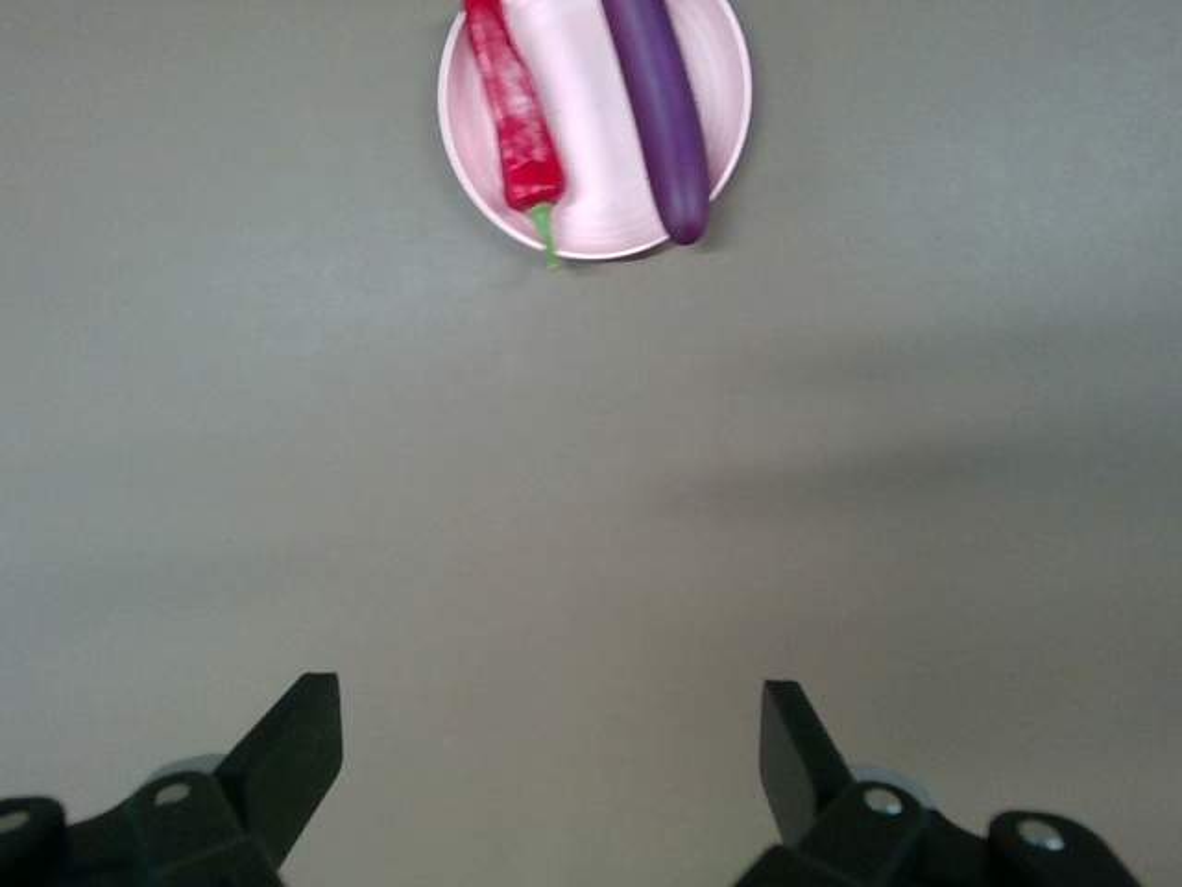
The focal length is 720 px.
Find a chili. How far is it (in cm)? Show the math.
Position in the image: (514, 119)
Endpoints: (497, 136), (548, 125)
Apparent span = sqrt((548 - 497)^2 + (136 - 125)^2) = 52 px
True span ≈ 3.2 cm
Distance = focal length * true span / apparent span = 720 * 3.2 / 52 = 44.3 cm
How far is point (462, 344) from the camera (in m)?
0.512
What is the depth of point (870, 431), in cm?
50.8
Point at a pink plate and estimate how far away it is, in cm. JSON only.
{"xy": [595, 194], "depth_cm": 48.1}
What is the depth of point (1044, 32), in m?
0.454
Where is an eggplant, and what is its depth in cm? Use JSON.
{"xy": [654, 102], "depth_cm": 42.3}
